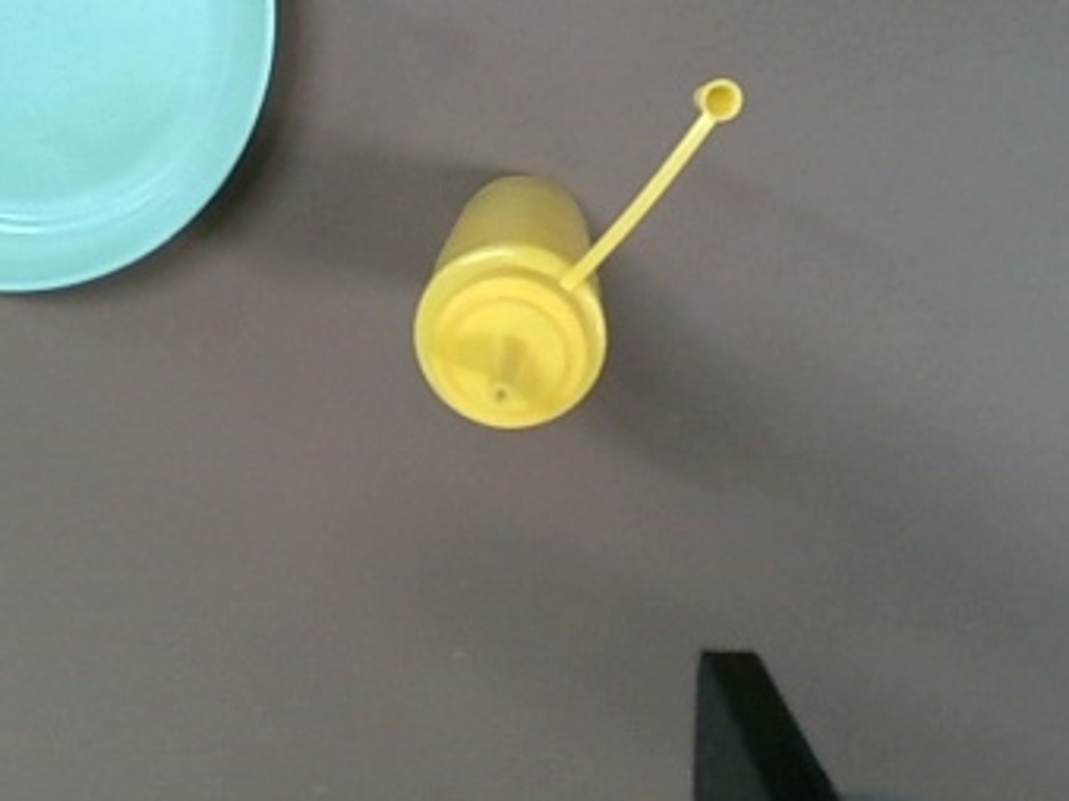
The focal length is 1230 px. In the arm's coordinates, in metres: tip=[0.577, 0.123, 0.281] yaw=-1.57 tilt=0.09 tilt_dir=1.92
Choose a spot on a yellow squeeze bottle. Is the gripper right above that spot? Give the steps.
Yellow squeeze bottle: at (509, 320)
Where the gripper would land: (428, 392)
Gap right in the image ≈ 0.020 m
Gap up in the image ≈ 0.020 m
Image right, in the arm's axes = (cos(yaw), sin(yaw)) = (cos(-1.57), sin(-1.57)) = (0.001, -1.000)
Image up, in the arm's axes = (-sin(yaw), cos(yaw)) = (1.000, 0.001)
Move = gap right · image right + gap up · image up = 0.020 · (0.001, -1.000) + 0.020 · (1.000, 0.001) = (0.020, -0.020) m
Goal = tip + move = (0.577, 0.123) + (0.020, -0.020) = (0.597, 0.103) m
Distance to move = √(0.020² + (-0.020)²) = 0.028 m
Lined up (within 0.02 m)? 0.028 ≥ 0.02, so no
